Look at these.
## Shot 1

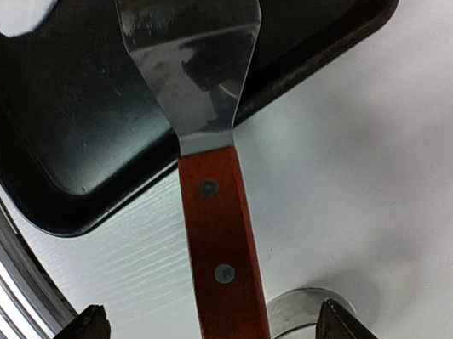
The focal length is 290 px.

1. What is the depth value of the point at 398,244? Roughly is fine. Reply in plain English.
Looks like 15 cm.
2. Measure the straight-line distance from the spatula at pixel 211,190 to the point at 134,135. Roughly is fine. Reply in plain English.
They're about 7 cm apart.
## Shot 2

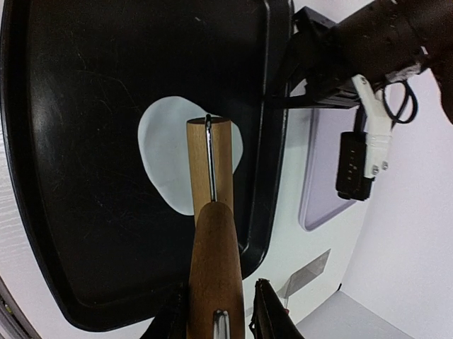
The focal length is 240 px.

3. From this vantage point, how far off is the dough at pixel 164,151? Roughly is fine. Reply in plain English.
Roughly 19 cm.
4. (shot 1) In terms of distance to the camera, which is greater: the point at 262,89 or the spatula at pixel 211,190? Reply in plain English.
The point at 262,89 is deeper.
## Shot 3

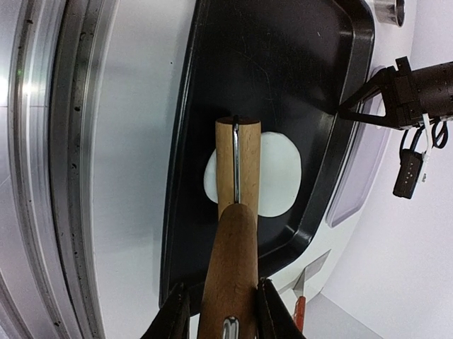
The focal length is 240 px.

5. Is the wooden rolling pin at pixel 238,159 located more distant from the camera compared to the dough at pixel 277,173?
No.
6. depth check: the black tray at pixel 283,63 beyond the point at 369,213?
No.
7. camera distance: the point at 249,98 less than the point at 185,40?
No.
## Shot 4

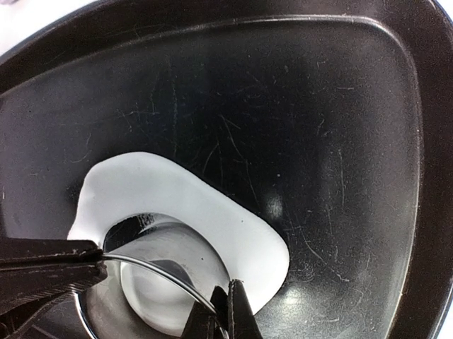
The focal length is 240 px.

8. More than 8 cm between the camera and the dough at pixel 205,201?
Yes.
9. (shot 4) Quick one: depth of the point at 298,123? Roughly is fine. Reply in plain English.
Approximately 9 cm.
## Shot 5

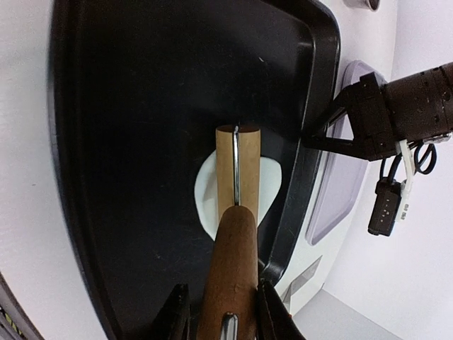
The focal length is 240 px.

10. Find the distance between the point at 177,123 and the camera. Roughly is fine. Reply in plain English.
15 cm from the camera.
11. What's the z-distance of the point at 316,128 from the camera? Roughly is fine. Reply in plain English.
Roughly 23 cm from the viewpoint.
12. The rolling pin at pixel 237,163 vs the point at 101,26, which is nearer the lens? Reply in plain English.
The point at 101,26 is the nearer one.
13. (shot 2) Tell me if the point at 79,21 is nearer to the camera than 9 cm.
No.
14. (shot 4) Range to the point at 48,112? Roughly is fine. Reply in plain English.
Close to 12 cm.
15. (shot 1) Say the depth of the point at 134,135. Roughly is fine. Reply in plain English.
I'd say 15 cm.
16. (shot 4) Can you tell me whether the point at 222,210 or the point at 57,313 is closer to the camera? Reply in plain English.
The point at 222,210, I think.
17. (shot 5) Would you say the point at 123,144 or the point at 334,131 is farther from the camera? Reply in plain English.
The point at 334,131 is the farther one.
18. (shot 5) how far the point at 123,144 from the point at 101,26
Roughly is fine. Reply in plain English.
It comes to 7 cm.
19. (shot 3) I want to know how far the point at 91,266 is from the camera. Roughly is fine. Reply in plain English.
The camera is 15 cm from the point at 91,266.
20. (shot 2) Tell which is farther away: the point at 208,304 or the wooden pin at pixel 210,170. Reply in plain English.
The wooden pin at pixel 210,170 lies farther out.
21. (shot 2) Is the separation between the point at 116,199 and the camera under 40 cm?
Yes.
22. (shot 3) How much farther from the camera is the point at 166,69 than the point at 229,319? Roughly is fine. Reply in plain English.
6 cm.
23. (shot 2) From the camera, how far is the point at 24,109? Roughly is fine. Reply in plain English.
Estimated at 12 cm.
